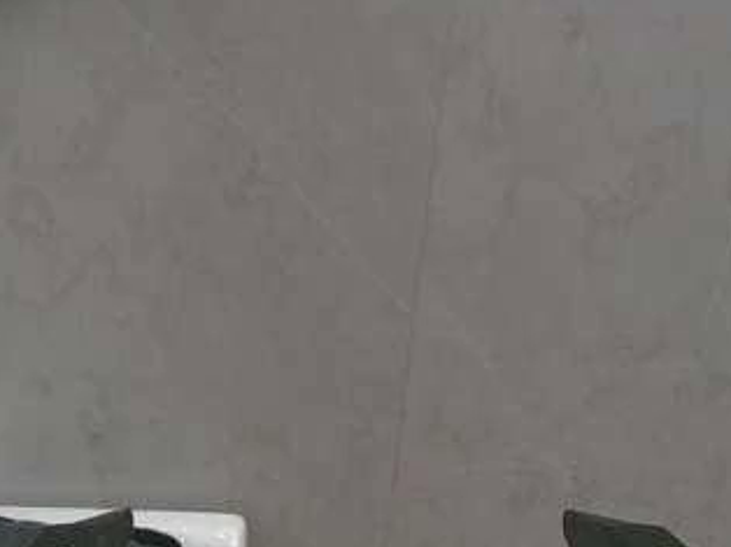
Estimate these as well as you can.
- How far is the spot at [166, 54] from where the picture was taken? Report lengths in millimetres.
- approx. 413 millimetres
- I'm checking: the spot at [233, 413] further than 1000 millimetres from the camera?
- no
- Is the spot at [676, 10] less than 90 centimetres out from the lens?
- yes
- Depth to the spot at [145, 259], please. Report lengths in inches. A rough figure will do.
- approx. 17 inches
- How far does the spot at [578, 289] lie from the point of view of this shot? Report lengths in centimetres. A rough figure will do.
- approx. 48 centimetres
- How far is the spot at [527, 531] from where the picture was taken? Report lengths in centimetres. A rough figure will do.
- approx. 51 centimetres
